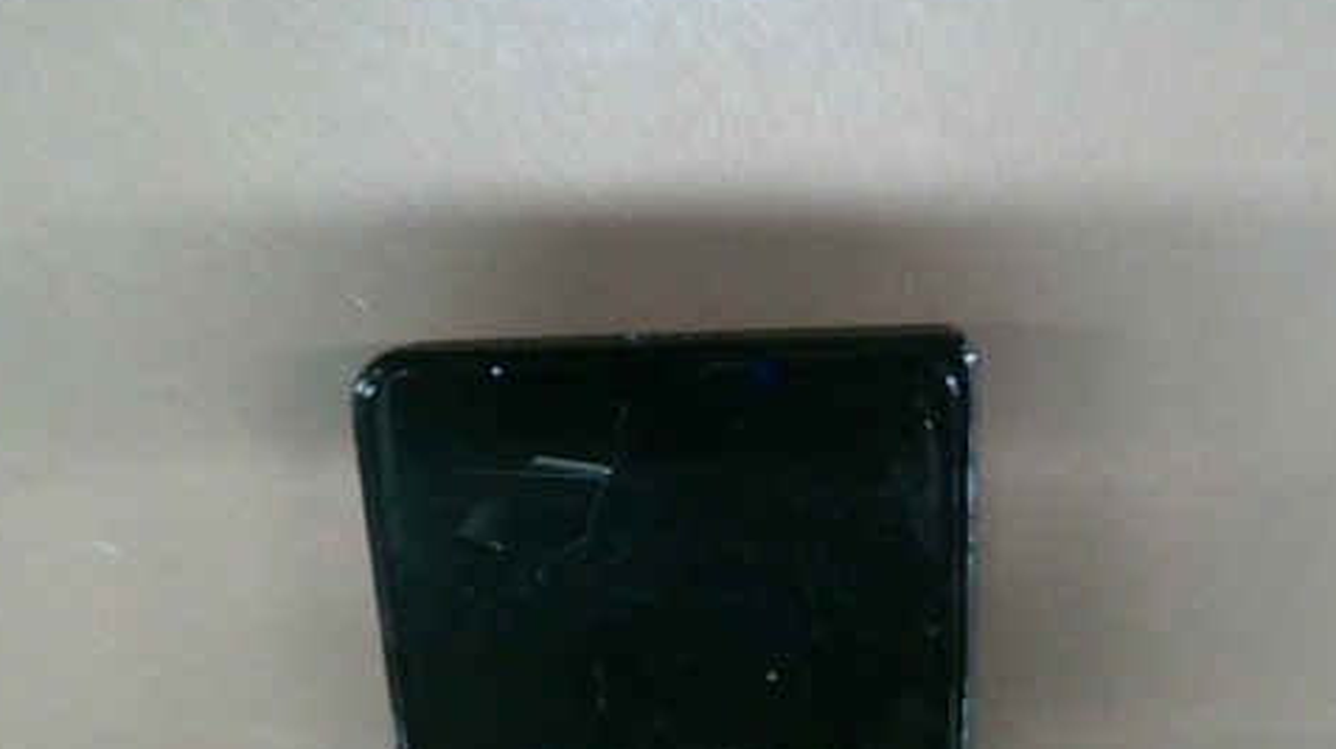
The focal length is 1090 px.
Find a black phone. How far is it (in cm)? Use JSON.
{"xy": [675, 556], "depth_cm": 12.5}
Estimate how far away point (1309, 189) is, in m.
0.13
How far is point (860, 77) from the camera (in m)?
0.13
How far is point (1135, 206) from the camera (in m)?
0.13
